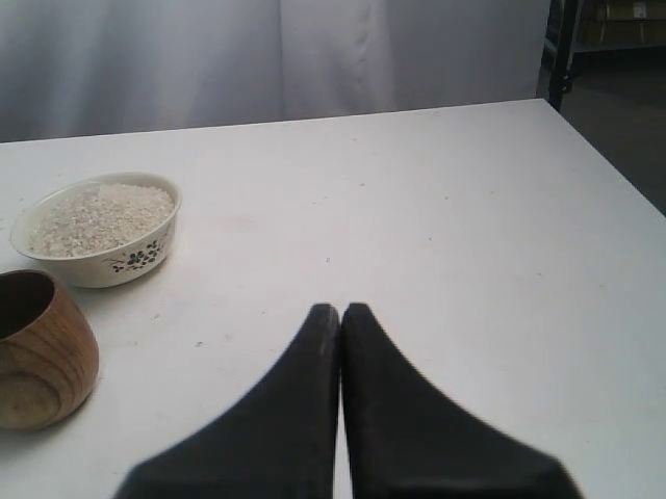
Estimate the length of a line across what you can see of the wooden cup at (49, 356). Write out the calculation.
True size ≈ 8.5 cm
Edge pixels: (49, 276), (49, 424)
Apparent size = 424 - 276 = 148 px
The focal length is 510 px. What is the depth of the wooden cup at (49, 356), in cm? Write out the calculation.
Distance from the camera = focal length × true size / apparent size = 510 × 8.5 / 148 = 29.3 cm
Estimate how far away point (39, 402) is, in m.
0.29
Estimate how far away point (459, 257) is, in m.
0.42
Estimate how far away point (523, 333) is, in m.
0.35
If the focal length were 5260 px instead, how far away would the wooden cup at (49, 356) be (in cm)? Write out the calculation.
Distance from the camera = focal length × true size / apparent size = 5260 × 8.5 / 148 = 302.1 cm
